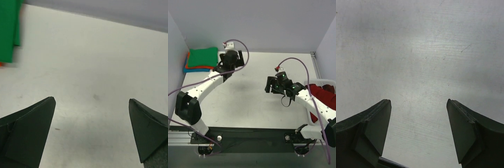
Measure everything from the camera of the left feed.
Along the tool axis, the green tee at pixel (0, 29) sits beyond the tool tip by 238 millimeters.
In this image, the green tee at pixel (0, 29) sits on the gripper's left.
